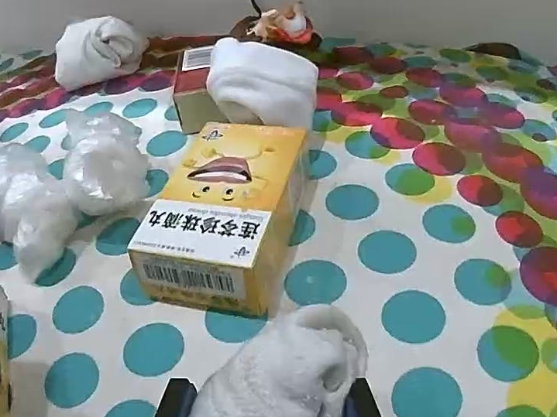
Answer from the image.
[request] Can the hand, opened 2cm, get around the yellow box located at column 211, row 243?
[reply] No
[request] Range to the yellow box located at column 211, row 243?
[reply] Looks like 169mm.
